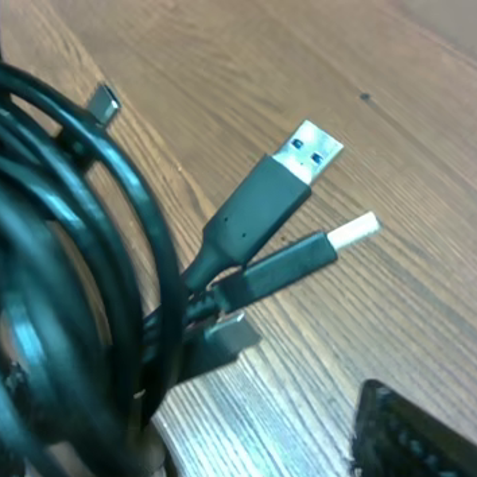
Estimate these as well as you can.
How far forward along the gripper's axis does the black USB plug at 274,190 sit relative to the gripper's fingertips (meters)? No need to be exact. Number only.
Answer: 0.03
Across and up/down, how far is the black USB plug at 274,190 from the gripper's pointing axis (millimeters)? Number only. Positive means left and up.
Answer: (-18, 38)
